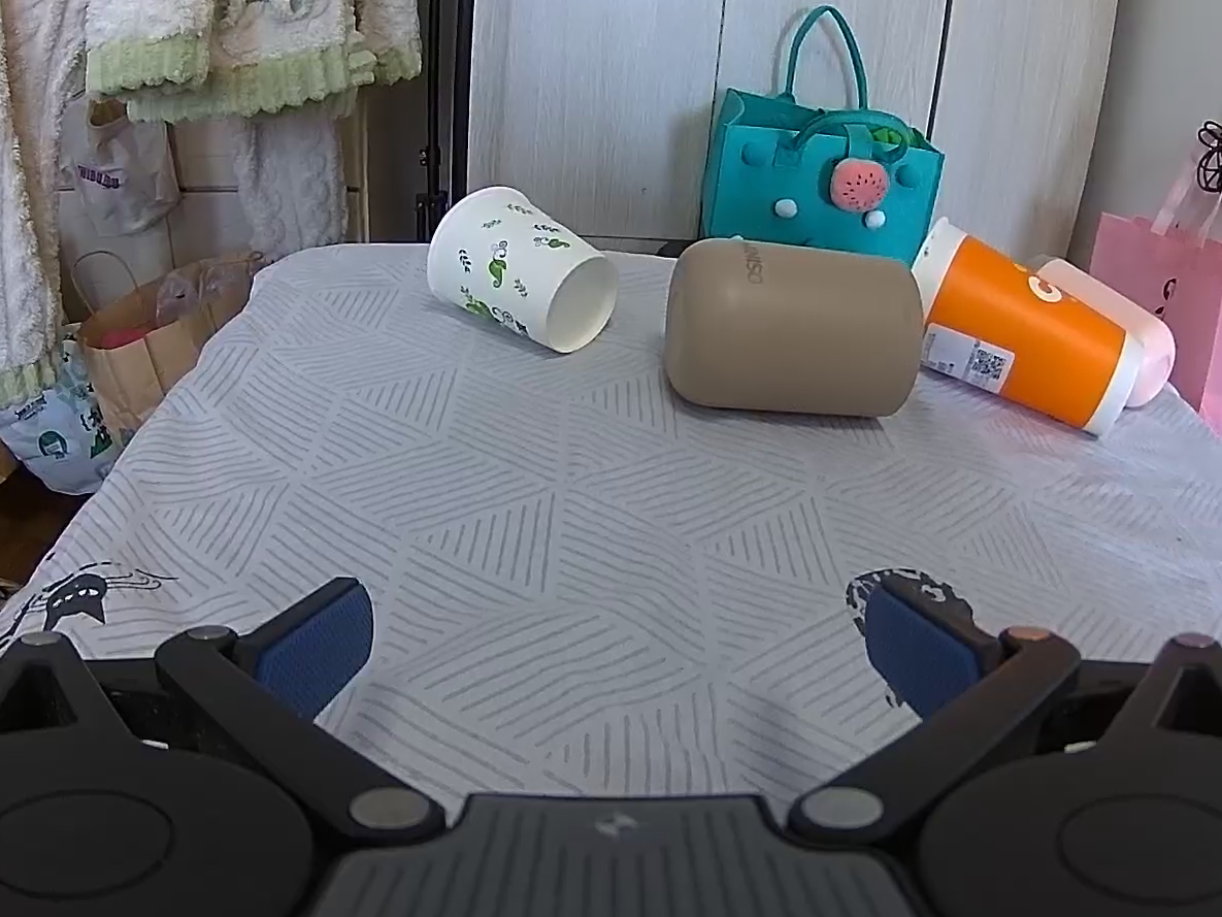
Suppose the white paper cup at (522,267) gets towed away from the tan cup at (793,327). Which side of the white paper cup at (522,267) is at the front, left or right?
left

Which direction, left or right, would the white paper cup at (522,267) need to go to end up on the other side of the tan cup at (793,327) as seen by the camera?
right

